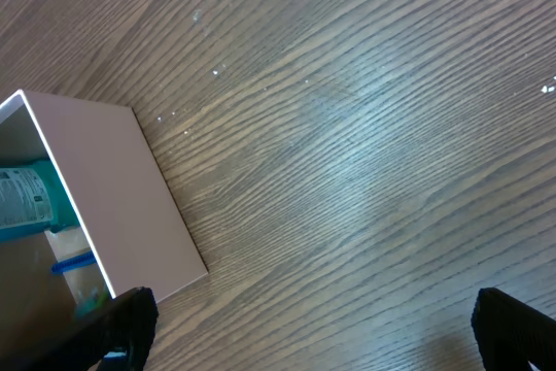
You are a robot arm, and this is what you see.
> What's the along-axis gap between the gripper tips and the blue mouthwash bottle?
19.3 centimeters
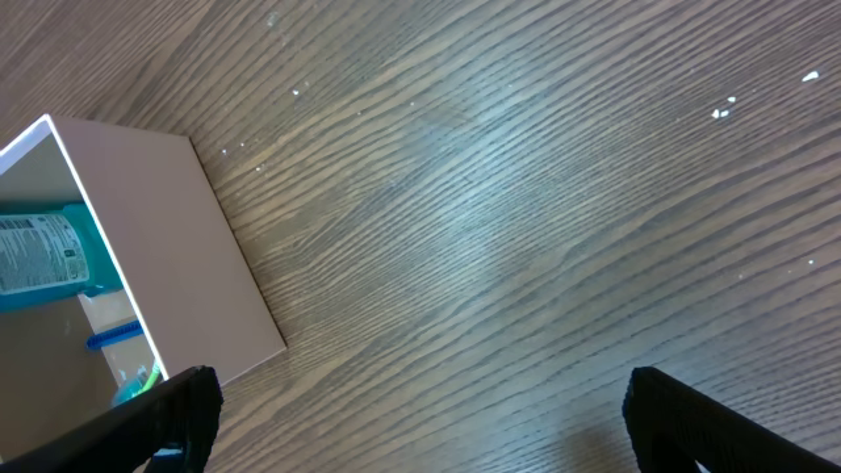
> What's the along-axis gap between the gripper tips and the blue mouthwash bottle?
19.3 centimeters
